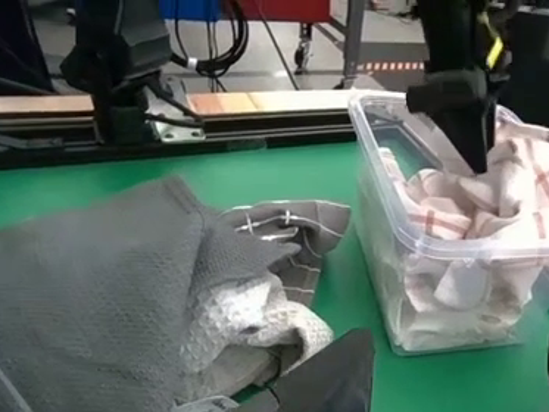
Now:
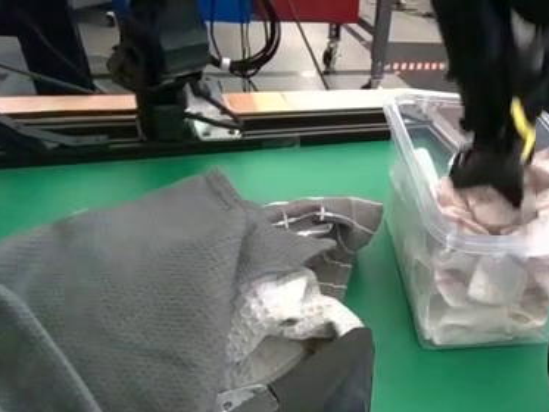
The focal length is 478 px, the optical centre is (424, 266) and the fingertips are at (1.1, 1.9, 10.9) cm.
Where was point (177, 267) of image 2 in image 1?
[128, 276]
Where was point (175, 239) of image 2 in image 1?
[128, 246]
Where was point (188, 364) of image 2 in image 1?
[138, 378]
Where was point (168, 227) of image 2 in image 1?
[120, 234]
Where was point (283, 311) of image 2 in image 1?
[244, 318]
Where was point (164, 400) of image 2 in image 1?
out of view
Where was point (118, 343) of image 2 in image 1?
[64, 357]
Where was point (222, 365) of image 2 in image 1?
[179, 377]
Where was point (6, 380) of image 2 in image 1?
out of view
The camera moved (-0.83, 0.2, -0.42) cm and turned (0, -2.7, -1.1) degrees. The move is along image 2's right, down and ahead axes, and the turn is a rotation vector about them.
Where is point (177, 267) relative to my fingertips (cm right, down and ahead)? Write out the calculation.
In image 1: (128, 276)
Lens distortion: small
Without the rotation = (128, 276) rotated by (0, 2.7, 1.1) degrees = (158, 270)
Disparity in x = 158 − 177 = -19 px
Pixels from centre = 158 − 424 = -266 px
Depth = (focal length × move right − pixels from centre × move ahead) ÷ disparity = (478 × (-0.83) − (-266) × (-0.42)) ÷ (-19) = (-396.74 − 111.72) ÷ (-19) = -508.46 ÷ (-19) = 26.8 cm
Right of the camera = (x − centre x) × depth ÷ focal length = (177 − 424) × 26.8 ÷ 478 = -13.8 cm
Down from the camera = (y − centre y) × depth ÷ focal length = (267 − 266) × 26.8 ÷ 478 = 0.1 cm
Offset = (right, down, depth) − fingertips = (-13.8, 0.1, 26.8) − (1.1, 1.9, 10.9) = (-14.9, -1.8, 15.9) cm
Between the fingers? no
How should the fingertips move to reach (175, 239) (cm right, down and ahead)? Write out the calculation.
In image 1: (128, 246)
Lens distortion: small, but there's too little parallax to triangulate reliably
Depth by eye ≈ 28.2 cm
Right of the camera ≈ -14.8 cm
Down from the camera ≈ -1.7 cm
Offset = (right, down, depth) − fingertips = (-14.8, -1.7, 28.2) − (1.1, 1.9, 10.9) = (-15.9, -3.6, 17.3) cm
Between the fingers? no
